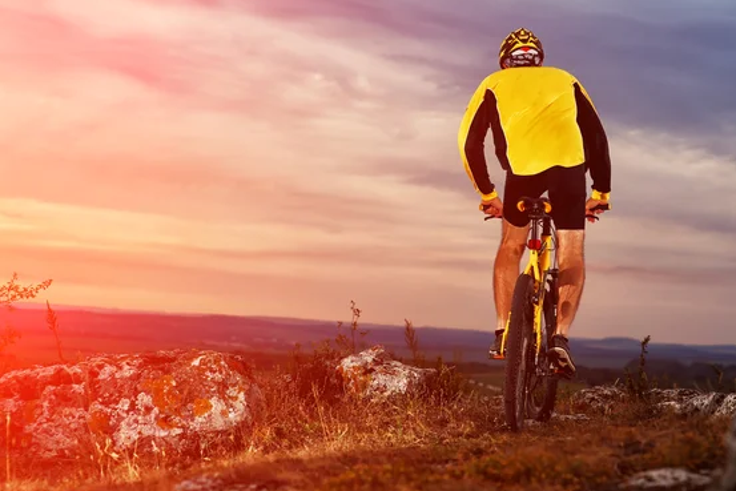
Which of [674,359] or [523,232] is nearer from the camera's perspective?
[523,232]

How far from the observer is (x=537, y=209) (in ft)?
26.1

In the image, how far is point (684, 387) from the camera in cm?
1151

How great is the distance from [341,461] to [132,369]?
4.68 meters

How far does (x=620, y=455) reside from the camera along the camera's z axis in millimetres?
5463

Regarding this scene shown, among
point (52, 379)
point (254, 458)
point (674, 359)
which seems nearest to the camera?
point (254, 458)

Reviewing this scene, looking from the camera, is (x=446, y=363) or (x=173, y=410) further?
(x=446, y=363)

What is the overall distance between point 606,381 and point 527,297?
4.86 m

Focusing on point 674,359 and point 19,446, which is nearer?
point 19,446

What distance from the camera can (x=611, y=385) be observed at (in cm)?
1169

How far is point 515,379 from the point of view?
7.67 metres

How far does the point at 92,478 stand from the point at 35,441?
97.1 inches

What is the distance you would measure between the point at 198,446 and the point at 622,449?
5.18m

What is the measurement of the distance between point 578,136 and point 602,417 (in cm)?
318

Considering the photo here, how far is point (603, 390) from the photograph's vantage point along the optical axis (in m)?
11.5

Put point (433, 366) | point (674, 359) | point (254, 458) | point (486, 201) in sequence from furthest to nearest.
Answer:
point (674, 359)
point (433, 366)
point (486, 201)
point (254, 458)

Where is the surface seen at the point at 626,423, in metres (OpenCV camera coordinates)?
(2.46, 1.70, 8.46)

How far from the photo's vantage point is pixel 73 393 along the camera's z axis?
9.94 m

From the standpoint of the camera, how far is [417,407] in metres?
9.92

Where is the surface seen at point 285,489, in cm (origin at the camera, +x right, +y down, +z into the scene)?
(-50, 147, 535)

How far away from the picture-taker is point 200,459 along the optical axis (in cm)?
911

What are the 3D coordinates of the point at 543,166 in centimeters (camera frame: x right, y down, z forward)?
(161, -72, 813)

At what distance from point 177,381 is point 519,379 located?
4.04 meters
